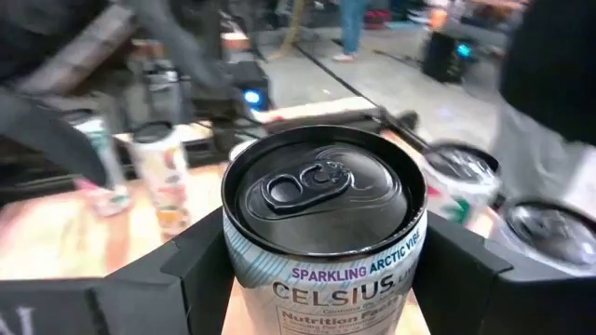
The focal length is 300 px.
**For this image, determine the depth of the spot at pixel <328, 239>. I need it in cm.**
approximately 7.0 cm

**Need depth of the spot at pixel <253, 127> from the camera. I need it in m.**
approximately 0.600 m

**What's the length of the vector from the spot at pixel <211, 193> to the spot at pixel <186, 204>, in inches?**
approximately 4.0 in

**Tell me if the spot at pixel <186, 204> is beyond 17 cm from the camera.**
yes

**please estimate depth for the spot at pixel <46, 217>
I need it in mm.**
approximately 462 mm

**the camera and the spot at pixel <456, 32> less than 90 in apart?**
no

